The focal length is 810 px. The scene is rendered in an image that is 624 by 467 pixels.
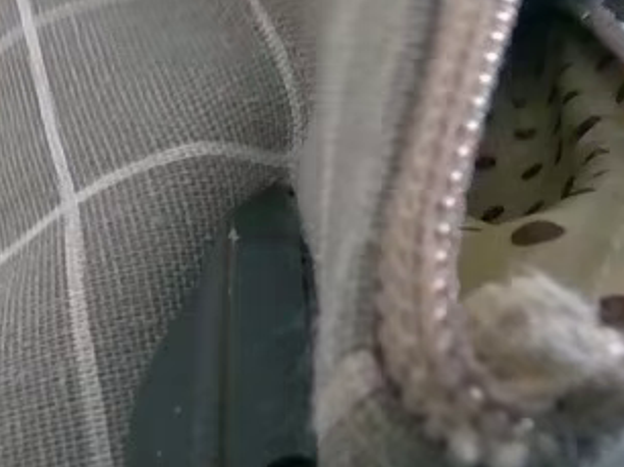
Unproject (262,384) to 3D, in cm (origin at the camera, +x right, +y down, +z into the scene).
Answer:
(-0.4, 1.2, 6.5)

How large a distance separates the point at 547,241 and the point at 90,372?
0.048m

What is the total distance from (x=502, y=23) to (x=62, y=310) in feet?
0.190

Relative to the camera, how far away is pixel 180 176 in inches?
3.88

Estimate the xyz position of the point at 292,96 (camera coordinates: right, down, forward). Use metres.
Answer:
(-0.002, -0.017, 0.100)

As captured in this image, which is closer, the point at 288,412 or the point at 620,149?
the point at 288,412

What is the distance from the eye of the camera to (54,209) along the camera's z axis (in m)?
0.103

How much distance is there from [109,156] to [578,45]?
65 mm

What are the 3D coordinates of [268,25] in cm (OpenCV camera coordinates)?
(-0.6, -2.8, 10.5)

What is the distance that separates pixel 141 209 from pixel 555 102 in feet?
0.181

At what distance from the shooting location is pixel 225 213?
3.74 inches

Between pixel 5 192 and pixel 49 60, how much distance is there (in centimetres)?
2.5

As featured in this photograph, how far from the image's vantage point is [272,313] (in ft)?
0.224

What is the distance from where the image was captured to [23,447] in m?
0.081

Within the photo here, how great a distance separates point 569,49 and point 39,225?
0.247 feet

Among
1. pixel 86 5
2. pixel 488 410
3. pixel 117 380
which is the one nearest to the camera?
pixel 488 410

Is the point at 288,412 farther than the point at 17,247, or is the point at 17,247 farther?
the point at 17,247

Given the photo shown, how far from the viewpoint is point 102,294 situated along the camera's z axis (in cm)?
9.1

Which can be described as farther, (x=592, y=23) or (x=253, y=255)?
(x=592, y=23)

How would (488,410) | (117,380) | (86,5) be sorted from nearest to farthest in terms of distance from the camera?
(488,410) → (117,380) → (86,5)

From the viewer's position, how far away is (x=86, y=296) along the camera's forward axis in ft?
0.299

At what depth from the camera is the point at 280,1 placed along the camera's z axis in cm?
10.4

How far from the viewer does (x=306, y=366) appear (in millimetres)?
65
